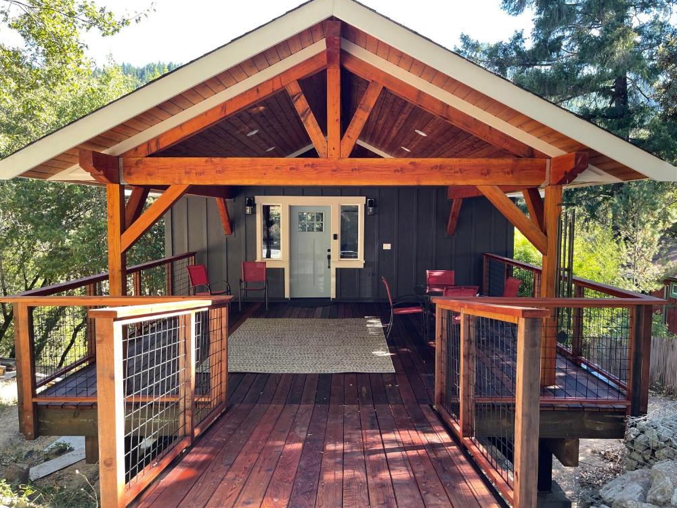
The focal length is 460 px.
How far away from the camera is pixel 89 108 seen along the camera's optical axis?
14.4m

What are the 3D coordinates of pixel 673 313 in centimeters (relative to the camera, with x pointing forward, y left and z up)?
(1293, -941, -166)

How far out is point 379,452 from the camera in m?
3.10

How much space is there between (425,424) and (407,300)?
5592mm

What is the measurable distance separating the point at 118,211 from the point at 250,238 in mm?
4609

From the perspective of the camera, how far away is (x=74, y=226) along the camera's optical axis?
13.9 metres

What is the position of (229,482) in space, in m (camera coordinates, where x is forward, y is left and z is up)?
(2.70, 0.64, -1.33)

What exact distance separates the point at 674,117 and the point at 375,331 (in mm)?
8706

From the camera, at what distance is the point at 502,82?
382cm

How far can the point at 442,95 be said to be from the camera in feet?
14.6

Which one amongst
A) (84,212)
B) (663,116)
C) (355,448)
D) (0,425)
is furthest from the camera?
(84,212)

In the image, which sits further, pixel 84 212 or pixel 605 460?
pixel 84 212

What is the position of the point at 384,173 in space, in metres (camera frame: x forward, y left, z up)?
(4.65, -0.47, 0.81)

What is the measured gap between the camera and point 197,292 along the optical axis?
30.2 feet

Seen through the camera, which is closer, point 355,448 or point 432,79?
point 355,448

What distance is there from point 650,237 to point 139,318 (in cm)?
1261

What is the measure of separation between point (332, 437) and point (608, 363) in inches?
113

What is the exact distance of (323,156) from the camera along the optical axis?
15.4ft

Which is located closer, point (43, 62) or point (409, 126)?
point (409, 126)

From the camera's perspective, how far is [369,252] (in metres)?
9.18

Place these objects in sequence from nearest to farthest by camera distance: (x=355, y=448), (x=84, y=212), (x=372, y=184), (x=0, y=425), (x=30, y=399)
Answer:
1. (x=355, y=448)
2. (x=30, y=399)
3. (x=372, y=184)
4. (x=0, y=425)
5. (x=84, y=212)

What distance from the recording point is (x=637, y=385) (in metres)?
3.75

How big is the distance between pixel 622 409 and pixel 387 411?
75.7 inches
